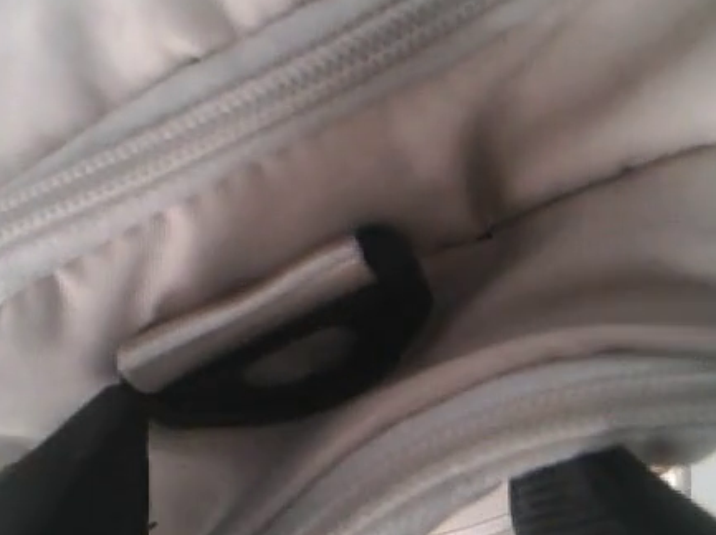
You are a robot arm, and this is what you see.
The depth of the point at x=657, y=494 is four inches.
The direct distance between the point at x=568, y=126 and the point at x=657, y=494 works out to two inches.
The camera depth at the point at x=675, y=33 is four inches.
